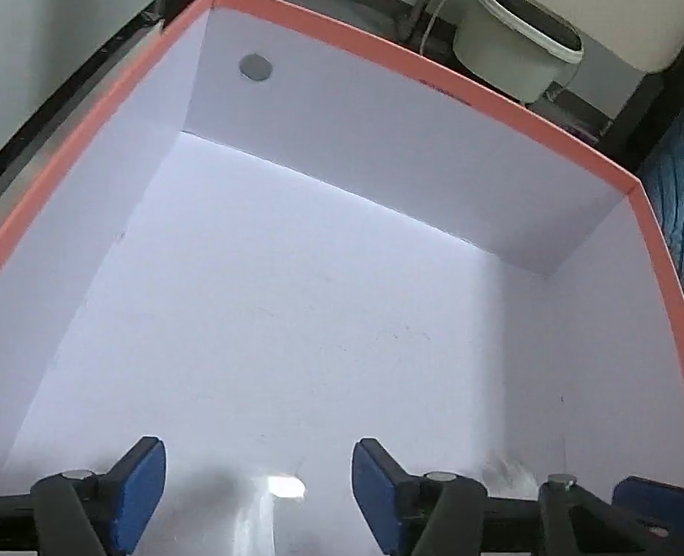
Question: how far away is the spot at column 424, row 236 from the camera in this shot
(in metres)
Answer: Approximately 0.400 metres.

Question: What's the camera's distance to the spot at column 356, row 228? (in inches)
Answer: Roughly 14.9 inches from the viewpoint.

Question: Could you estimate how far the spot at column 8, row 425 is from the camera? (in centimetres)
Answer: I'd estimate 19.5 centimetres.

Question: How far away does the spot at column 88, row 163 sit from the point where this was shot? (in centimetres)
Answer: Close to 20.1 centimetres.

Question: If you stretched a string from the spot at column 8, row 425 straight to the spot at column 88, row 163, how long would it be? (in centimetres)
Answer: 11.5 centimetres

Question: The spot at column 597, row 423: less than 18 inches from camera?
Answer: yep

